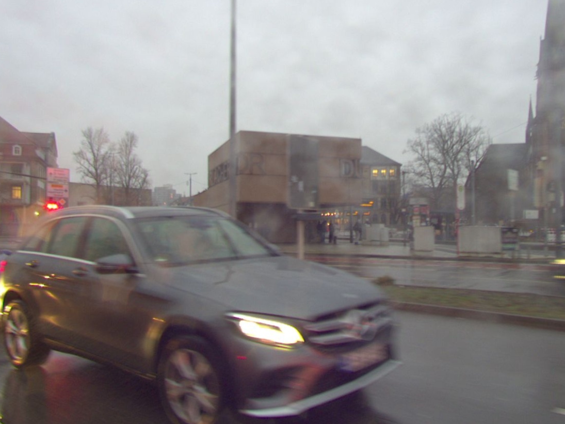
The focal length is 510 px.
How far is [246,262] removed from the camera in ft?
14.3

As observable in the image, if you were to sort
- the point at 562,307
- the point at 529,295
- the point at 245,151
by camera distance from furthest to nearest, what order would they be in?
the point at 245,151 → the point at 529,295 → the point at 562,307

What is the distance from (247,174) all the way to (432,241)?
611 inches

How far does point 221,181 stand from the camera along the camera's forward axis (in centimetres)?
4084

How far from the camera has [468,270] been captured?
21.4m

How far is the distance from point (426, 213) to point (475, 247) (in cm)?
680

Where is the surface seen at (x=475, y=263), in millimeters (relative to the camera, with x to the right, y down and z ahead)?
(8144, 2112, 21344)

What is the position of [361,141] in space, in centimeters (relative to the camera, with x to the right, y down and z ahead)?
(582, -498, 3741)

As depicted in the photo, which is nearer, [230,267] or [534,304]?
[230,267]

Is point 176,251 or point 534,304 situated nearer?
point 176,251

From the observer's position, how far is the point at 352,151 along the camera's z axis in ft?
122

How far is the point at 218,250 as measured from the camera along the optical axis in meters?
5.65

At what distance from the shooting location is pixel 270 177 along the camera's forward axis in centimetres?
3522

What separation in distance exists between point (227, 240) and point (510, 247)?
56.0 feet

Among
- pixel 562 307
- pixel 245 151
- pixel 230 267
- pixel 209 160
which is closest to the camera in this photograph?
pixel 230 267

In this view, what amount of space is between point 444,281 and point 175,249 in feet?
31.7

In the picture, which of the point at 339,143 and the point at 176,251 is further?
the point at 339,143

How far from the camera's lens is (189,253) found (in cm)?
549

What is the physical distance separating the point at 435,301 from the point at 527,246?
13855 mm

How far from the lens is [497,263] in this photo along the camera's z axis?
18.5 m

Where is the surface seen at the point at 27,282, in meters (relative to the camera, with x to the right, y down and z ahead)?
(-2.55, 0.68, 5.24)

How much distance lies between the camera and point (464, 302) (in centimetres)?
848

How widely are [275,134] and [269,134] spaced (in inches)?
17.0
